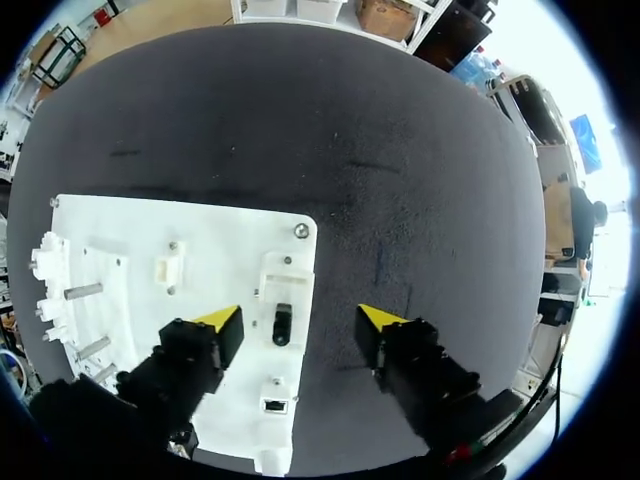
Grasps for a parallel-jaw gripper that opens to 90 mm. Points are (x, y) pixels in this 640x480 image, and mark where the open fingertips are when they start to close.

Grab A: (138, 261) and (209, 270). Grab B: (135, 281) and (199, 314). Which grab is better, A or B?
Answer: A

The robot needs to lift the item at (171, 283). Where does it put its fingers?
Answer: [[150, 266], [192, 272]]

